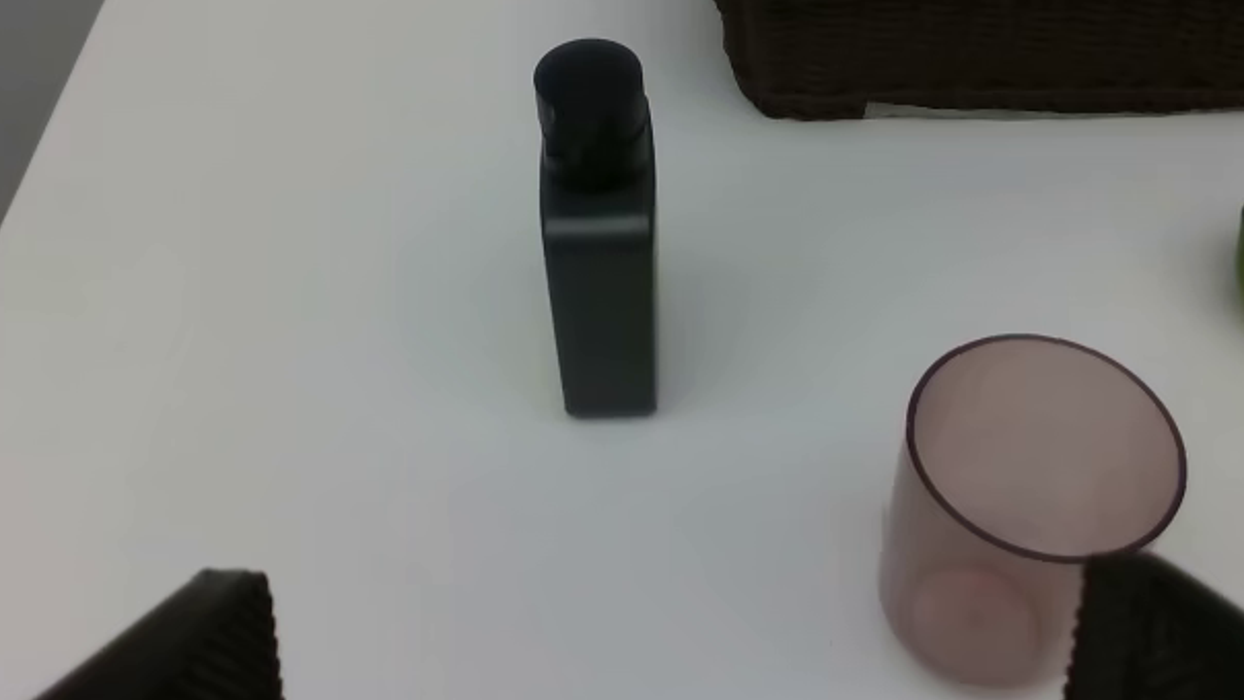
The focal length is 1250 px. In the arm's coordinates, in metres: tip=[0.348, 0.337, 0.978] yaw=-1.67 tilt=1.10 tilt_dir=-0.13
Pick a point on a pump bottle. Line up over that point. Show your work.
Pump bottle: at (594, 258)
Where the gripper would land: below the image
Error right in the image ≈ -0.008 m
Error up in the image ≈ 0.182 m
Image right, in the arm's axes = (cos(yaw), sin(yaw)) = (cos(-1.67), sin(-1.67)) = (-0.099, -0.995)
Image up, in the arm's axes = (-sin(yaw), cos(yaw)) = (0.995, -0.099)
Move = error right · image right + error up · image up = -0.008 · (-0.099, -0.995) + 0.182 · (0.995, -0.099) = (0.182, -0.010) m
Goal = tip + move = (0.348, 0.337) + (0.182, -0.010) = (0.530, 0.327) m
Distance to move = √(0.182² + (-0.010)²) = 0.182 m
Lined up before the move (within 0.02 m)? 0.182 ≥ 0.02, so no
